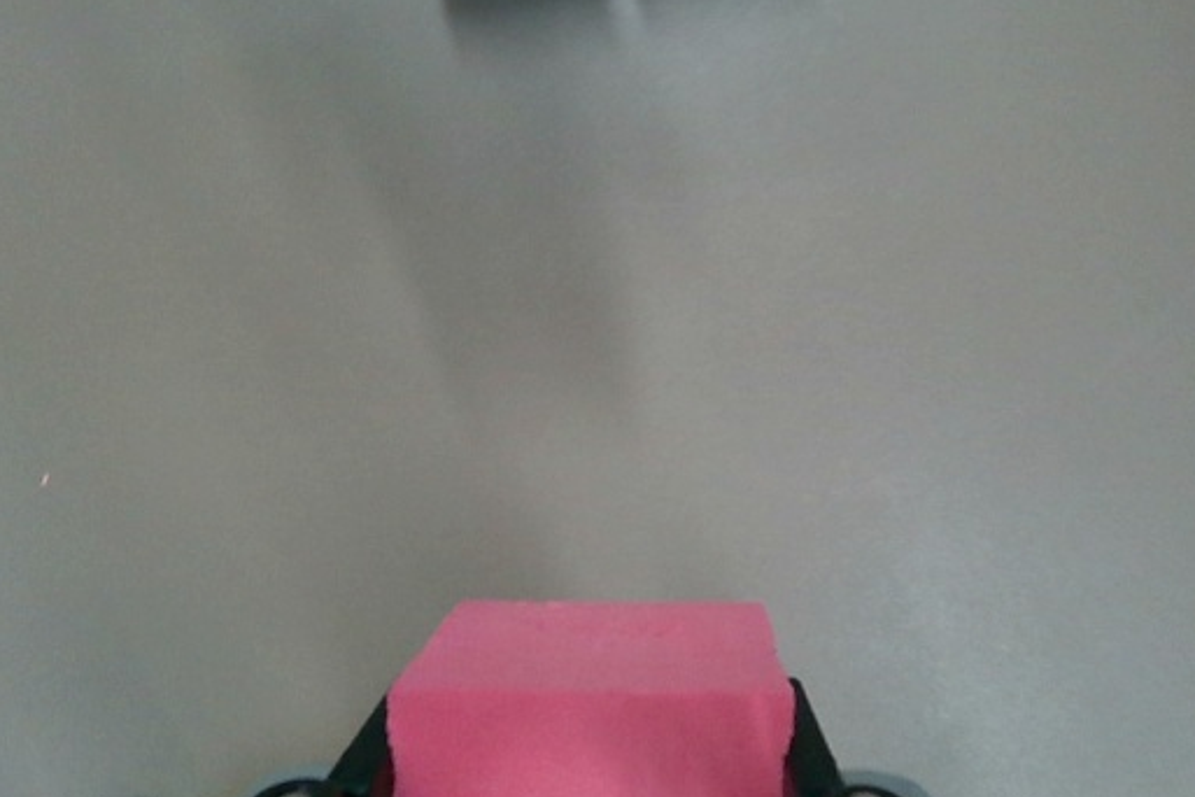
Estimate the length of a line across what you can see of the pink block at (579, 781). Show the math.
Real span ≈ 5.6 cm
Edges: (396, 780), (780, 783)
Apparent span = √((780 − 396)² + (783 − 780)²) = 384 px
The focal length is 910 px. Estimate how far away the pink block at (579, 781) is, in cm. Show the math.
Distance = focal length × real span ÷ apparent span = 910 × 5.6 ÷ 384 = 13.3 cm
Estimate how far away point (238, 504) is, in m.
0.372
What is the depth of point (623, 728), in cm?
13.1
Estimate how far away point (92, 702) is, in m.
0.394
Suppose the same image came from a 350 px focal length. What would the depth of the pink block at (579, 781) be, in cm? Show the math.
Distance = focal length × real span ÷ apparent span = 350 × 5.6 ÷ 384 = 5.1 cm
